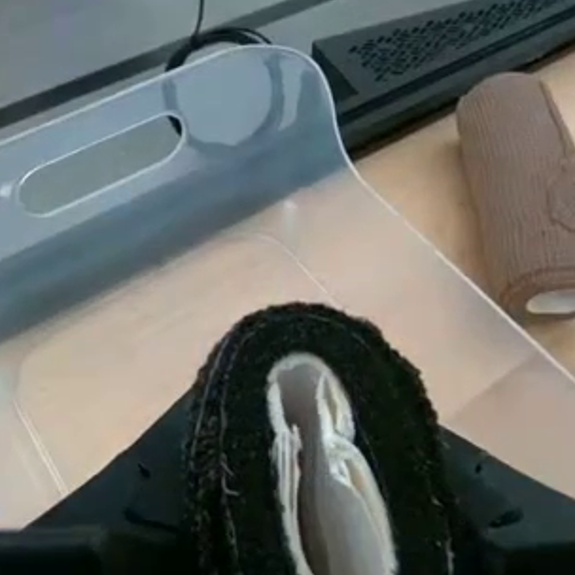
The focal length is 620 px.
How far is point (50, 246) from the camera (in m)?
0.200
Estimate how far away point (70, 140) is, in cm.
18.0
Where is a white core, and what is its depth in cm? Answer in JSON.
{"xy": [331, 504], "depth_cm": 6.5}
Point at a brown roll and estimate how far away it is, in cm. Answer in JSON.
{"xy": [547, 248], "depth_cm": 20.9}
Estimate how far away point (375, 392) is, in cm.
7.2
